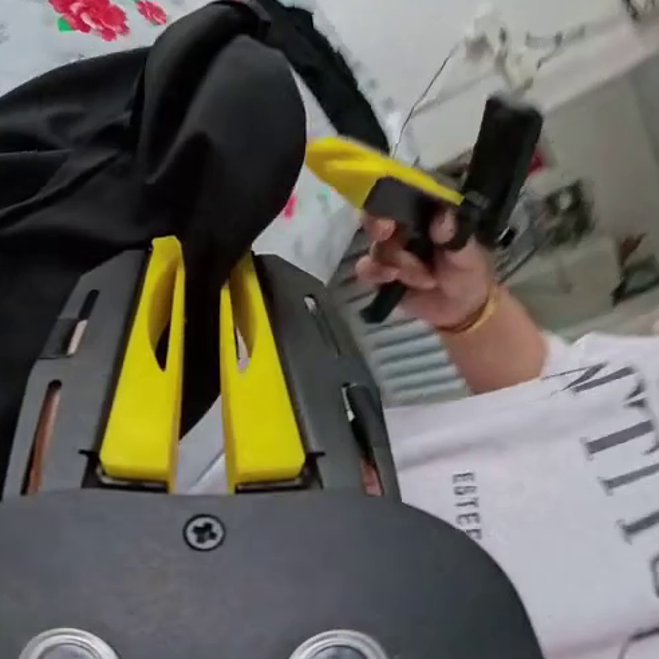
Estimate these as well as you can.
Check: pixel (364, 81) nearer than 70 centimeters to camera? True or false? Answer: False
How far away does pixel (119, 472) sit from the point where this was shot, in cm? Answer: ~6.0 centimeters
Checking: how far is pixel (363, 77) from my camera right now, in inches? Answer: ~60.2 inches
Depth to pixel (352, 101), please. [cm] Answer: ~113.2 centimeters
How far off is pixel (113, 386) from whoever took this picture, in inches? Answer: ~2.7 inches
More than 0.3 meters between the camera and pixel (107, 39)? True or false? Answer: True
